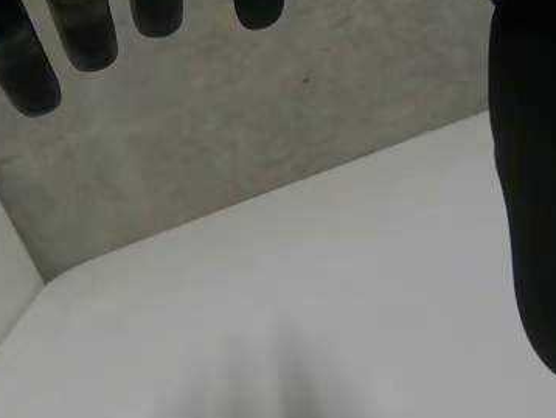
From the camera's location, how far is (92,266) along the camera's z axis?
669mm

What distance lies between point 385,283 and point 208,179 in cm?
34.5

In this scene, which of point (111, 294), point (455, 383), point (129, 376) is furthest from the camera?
point (111, 294)

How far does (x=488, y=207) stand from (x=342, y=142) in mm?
263

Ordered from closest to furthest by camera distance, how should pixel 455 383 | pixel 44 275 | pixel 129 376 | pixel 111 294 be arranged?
1. pixel 455 383
2. pixel 129 376
3. pixel 111 294
4. pixel 44 275

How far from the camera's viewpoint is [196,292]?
476mm

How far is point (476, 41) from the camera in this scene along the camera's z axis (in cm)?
66.9

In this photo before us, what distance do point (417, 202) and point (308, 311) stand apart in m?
0.166

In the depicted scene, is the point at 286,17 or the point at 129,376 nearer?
the point at 129,376

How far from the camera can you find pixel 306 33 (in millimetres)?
654

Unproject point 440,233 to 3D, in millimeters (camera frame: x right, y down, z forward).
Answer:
(114, 18, 429)

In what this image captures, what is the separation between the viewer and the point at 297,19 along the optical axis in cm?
65.0

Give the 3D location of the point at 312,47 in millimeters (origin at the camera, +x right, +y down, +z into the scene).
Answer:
(37, -169, 658)

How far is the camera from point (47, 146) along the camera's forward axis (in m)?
0.664

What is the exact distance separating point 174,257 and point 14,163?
22.4 centimetres

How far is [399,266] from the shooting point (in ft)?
1.316

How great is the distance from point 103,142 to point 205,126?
4.41 inches

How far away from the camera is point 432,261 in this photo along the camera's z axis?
39.3 centimetres

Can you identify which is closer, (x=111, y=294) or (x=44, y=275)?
(x=111, y=294)

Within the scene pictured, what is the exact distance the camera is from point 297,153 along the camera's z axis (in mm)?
685

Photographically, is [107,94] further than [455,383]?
Yes

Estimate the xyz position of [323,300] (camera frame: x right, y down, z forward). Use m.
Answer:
(0.029, 0.059, 0.390)

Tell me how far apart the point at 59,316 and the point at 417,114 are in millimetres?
427
